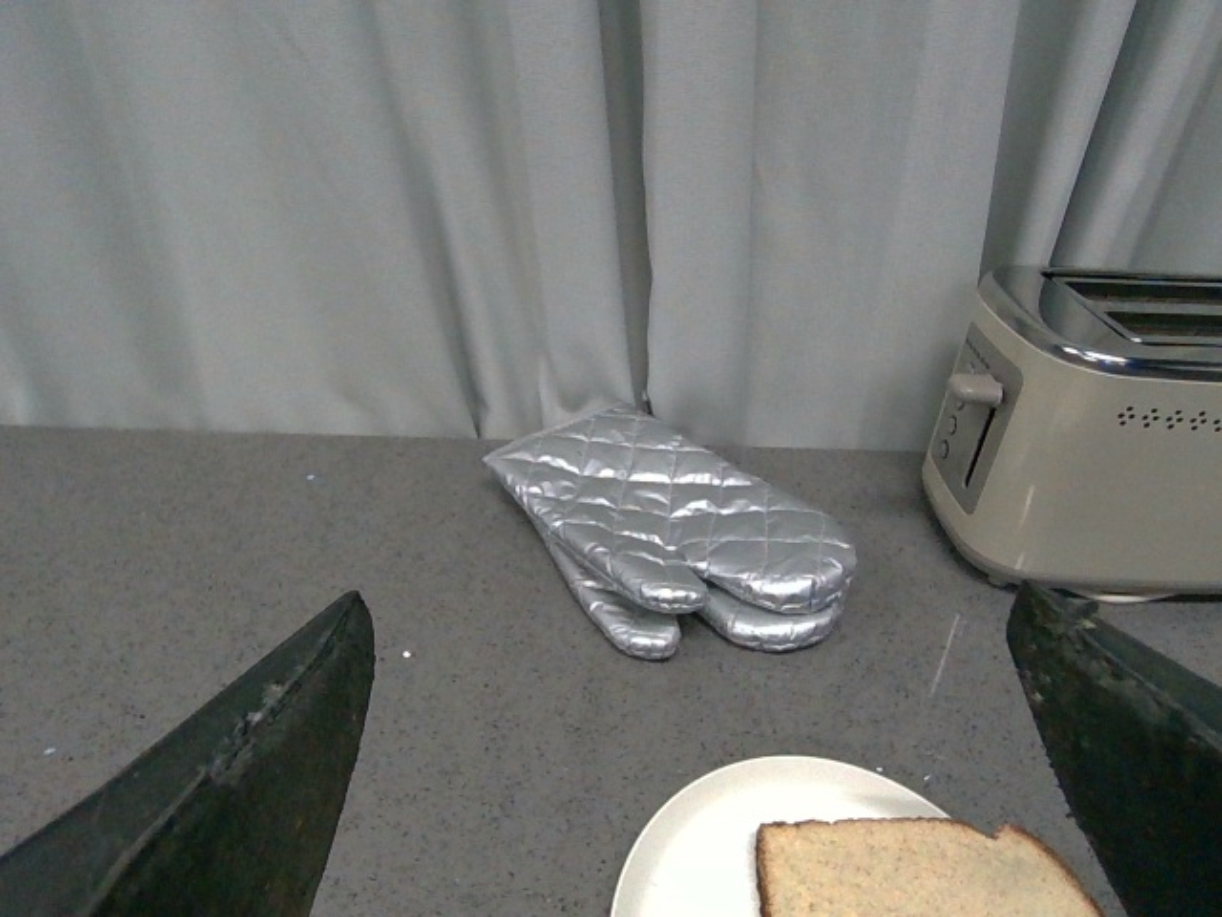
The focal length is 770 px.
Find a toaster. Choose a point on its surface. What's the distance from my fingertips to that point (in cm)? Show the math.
Where the fingertips would meet: pixel (687, 608), depth: about 10.2 cm
Toaster: pixel (1072, 472), depth: about 47.0 cm
Forward = object depth - fingertip depth = 47.0 - 10.2 = 36.8 cm
Right of the fingertips: about 27.7 cm
Down from the fingertips: about -1.7 cm
Distance = sqrt(forward^2 + right^2 + down^2) = sqrt(36.8^2 + 27.7^2 + (-1.7)^2) = 46.1 cm
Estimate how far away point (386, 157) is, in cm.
55.9
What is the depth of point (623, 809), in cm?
38.8
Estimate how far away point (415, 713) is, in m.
0.433
